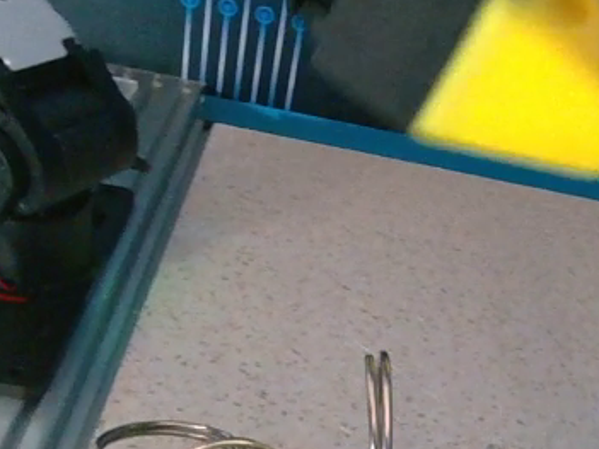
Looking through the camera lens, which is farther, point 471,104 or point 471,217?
point 471,217

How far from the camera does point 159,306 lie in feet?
1.505

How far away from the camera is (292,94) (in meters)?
0.723

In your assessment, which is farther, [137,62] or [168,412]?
[137,62]

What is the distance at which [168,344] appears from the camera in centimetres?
43.4

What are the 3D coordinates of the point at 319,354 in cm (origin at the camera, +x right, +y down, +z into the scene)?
(1.4, 8.7, 44.5)

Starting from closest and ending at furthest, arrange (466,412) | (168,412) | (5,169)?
(5,169) < (168,412) < (466,412)

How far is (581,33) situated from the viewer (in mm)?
104

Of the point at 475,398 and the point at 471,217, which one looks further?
the point at 471,217

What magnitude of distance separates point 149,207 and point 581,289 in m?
0.363

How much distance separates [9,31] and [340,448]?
0.287m

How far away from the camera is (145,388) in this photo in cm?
40.3

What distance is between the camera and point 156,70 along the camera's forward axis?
722 mm

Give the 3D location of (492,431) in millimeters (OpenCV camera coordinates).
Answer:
(124, 133, 414)

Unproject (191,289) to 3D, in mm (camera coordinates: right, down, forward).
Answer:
(-74, 46, 477)

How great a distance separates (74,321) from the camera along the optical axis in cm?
42.7

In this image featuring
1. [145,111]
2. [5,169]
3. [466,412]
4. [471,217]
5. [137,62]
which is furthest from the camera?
[137,62]

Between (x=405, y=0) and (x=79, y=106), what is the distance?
0.290 metres

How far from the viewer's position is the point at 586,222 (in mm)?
634

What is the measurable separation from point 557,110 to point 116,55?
667 mm

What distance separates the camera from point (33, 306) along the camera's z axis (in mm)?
426

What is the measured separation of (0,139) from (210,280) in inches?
7.06

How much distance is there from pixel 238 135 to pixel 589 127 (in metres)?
0.557
